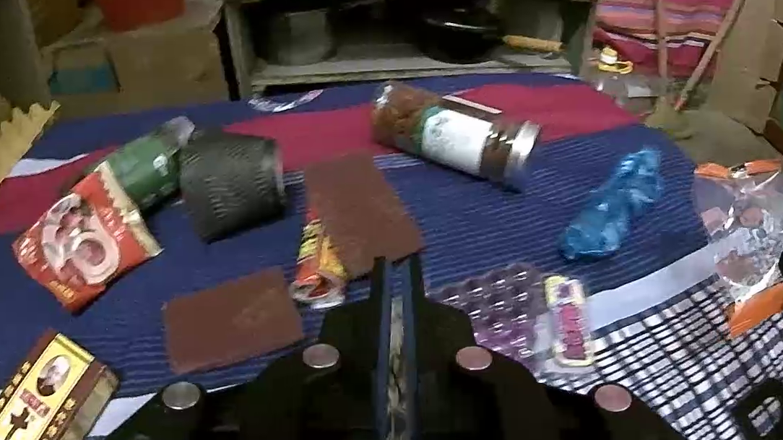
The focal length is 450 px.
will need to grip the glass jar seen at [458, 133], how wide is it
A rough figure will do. Approx. 57 millimeters
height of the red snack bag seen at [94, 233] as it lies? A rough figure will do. Approx. 54 millimeters
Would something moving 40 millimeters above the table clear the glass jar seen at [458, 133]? No
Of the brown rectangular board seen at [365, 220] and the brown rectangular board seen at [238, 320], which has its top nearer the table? The brown rectangular board seen at [238, 320]
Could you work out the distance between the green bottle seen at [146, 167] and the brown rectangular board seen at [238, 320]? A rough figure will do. Approx. 161 millimeters
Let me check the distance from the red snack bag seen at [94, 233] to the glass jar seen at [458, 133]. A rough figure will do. Approx. 295 millimeters
